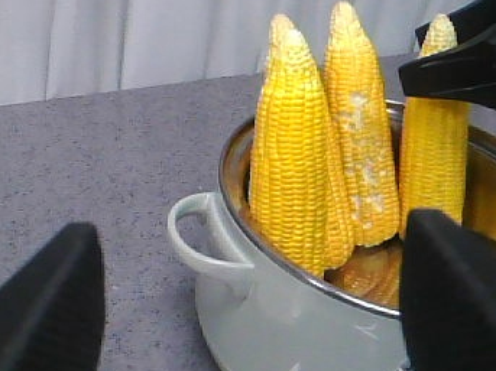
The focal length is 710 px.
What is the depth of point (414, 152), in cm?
52.1
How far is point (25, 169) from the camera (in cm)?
66.8
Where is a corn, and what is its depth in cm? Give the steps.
Position in the image: (355, 81)
Edges: (339, 3), (383, 240)
Size in pixels = sqrt((383 - 339)^2 + (240 - 3)^2) = 241 px
Real size ≈ 17.9 cm
Distance from the camera = focal length * real size / size in pixels = 710 * 17.9 / 241 = 52.7 cm
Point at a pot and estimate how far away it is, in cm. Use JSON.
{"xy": [313, 352], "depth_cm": 39.4}
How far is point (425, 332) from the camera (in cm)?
10.7
